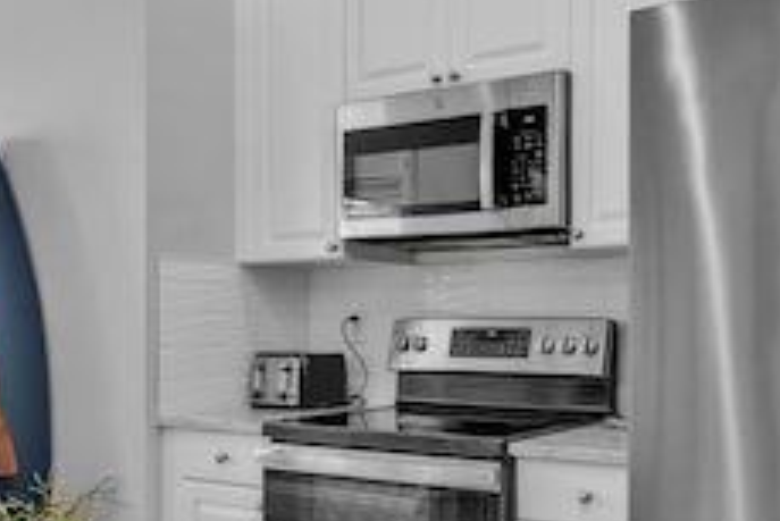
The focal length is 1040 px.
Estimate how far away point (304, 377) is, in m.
3.17
